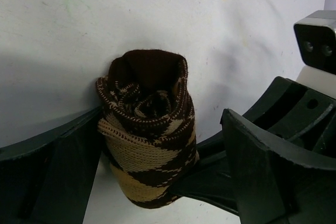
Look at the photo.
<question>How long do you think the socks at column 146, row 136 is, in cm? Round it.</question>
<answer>11 cm</answer>
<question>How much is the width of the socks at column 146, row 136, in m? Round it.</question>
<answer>0.06 m</answer>
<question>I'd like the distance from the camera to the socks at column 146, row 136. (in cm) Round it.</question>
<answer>12 cm</answer>
